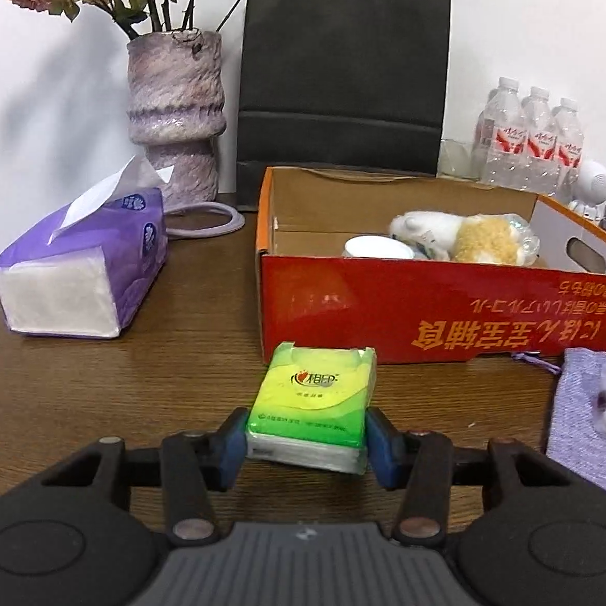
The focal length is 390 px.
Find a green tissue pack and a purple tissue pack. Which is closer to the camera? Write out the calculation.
Green tissue pack: at (314, 395), depth ≈ 15.7 cm
Purple tissue pack: at (78, 274), depth ≈ 20.7 cm
Compare the depths: 15.7 < 20.7
Answer: green tissue pack
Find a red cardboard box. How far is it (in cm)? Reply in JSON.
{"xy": [412, 311], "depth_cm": 20.4}
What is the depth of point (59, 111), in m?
0.476
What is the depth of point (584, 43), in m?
0.412
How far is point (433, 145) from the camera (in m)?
0.432
